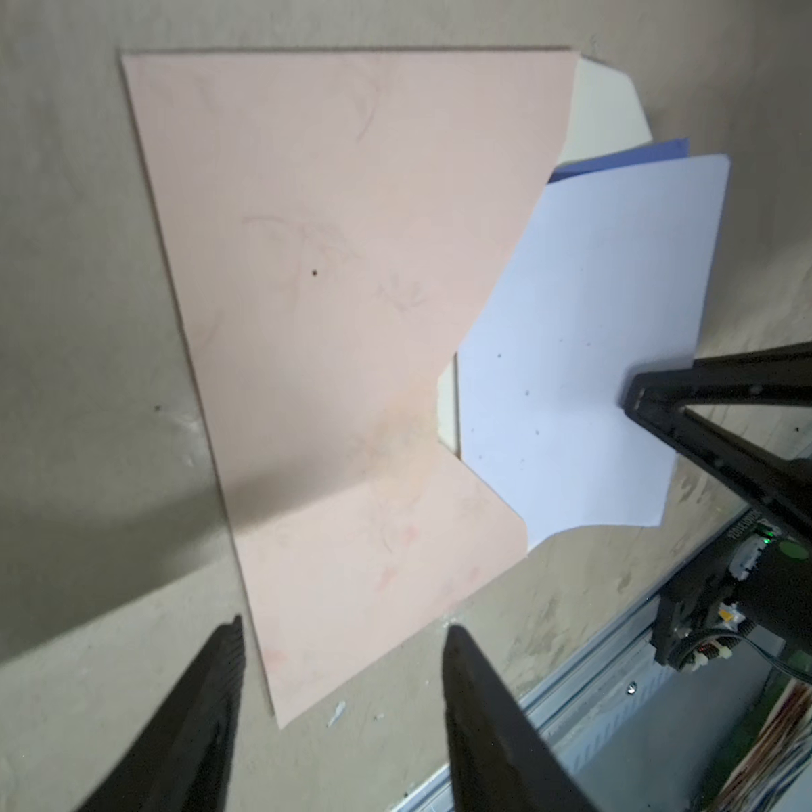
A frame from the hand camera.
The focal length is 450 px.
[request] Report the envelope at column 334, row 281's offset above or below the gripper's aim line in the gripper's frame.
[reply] up 0.062 m
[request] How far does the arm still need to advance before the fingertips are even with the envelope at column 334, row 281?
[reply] 0.043 m
